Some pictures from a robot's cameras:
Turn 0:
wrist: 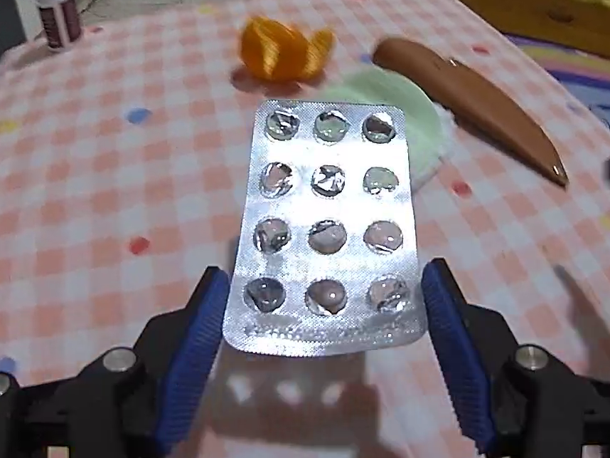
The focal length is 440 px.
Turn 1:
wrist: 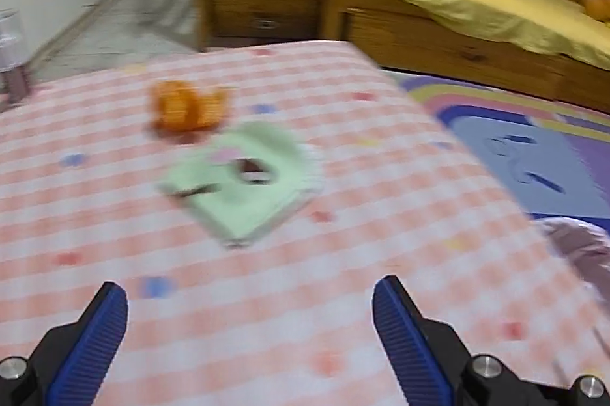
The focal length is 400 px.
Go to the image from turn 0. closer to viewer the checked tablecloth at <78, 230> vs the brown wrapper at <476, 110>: checked tablecloth
